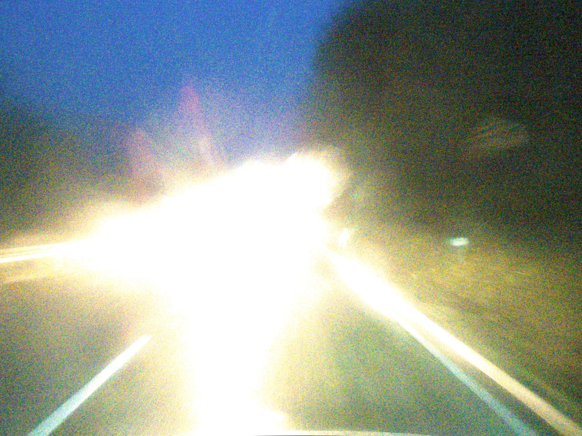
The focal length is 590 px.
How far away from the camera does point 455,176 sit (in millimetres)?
21572

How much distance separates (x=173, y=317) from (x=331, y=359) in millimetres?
3535

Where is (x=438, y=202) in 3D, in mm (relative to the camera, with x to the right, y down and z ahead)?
(5603, -569, 22227)

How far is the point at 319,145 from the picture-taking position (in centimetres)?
5321

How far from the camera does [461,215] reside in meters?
17.1

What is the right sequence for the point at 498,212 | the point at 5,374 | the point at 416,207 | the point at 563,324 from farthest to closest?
the point at 416,207
the point at 498,212
the point at 563,324
the point at 5,374

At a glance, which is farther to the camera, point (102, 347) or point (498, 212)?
point (498, 212)

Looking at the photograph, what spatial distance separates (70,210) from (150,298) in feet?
79.5

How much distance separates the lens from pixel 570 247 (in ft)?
32.1

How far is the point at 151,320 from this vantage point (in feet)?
27.6

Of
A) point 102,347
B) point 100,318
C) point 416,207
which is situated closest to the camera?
point 102,347

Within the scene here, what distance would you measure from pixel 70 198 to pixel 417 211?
19119mm

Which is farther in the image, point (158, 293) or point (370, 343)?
point (158, 293)

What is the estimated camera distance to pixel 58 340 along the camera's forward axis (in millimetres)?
7079

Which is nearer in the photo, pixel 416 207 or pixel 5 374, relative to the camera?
pixel 5 374

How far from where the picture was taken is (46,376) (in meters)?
5.62

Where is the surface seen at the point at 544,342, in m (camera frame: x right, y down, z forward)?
(2.83, 1.33, 6.52)

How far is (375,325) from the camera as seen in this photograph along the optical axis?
824 cm

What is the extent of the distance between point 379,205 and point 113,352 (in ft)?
124

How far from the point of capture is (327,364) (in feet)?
20.5

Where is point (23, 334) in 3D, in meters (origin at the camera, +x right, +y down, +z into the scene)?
(-3.33, 1.38, 7.36)

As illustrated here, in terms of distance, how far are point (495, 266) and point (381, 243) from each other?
11.7 m

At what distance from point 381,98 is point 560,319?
27760 millimetres
